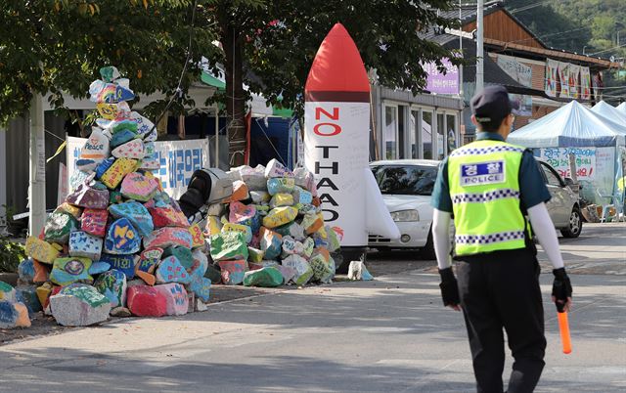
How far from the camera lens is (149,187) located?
40.0 ft

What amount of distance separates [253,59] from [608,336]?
11.0 meters

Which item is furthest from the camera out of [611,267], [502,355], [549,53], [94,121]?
[549,53]

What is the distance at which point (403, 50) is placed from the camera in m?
18.4

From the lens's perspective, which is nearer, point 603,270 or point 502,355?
point 502,355

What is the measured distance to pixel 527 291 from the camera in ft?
18.7

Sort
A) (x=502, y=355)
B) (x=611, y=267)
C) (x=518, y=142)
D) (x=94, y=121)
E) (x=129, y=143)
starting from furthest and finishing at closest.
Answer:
(x=518, y=142) → (x=611, y=267) → (x=94, y=121) → (x=129, y=143) → (x=502, y=355)

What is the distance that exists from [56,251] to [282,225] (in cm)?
376

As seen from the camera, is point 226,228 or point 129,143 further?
point 226,228

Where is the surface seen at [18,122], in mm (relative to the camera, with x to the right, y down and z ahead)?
(-6220, -1557, 24641)

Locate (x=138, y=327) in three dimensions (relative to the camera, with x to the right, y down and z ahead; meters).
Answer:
(-1.65, 1.24, 11.05)

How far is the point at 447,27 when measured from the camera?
19.5 m

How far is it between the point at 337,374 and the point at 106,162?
182 inches

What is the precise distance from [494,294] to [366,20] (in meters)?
12.7

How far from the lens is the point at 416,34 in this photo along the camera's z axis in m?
18.6

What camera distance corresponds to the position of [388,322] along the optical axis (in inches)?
447

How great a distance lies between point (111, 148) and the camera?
12258mm

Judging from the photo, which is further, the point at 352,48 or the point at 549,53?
the point at 549,53

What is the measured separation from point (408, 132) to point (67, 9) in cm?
2783

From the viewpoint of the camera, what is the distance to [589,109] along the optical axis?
1320 inches

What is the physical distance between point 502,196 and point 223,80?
14152mm

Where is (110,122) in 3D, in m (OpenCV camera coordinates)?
(-2.16, -0.78, 12.41)

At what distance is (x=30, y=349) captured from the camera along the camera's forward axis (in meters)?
9.79
